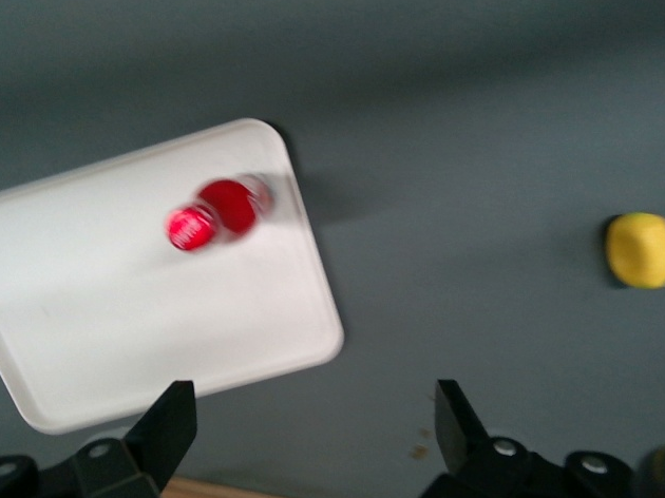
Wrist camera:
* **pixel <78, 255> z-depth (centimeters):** 42.6
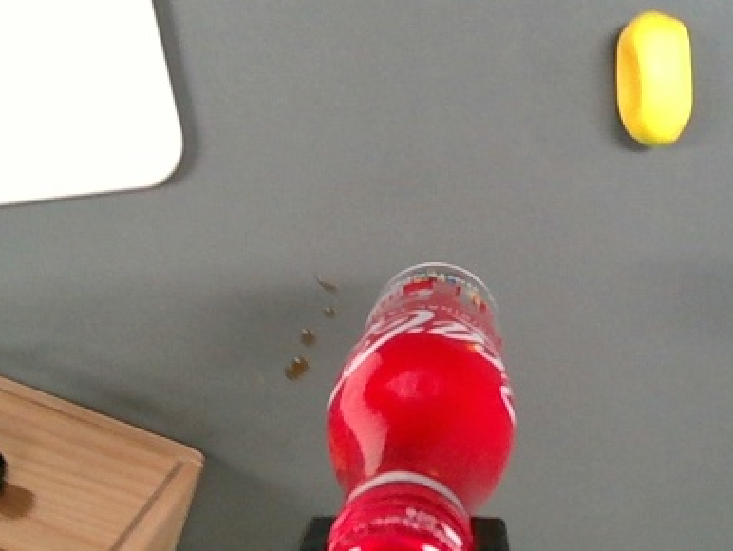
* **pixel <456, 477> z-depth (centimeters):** 16.0
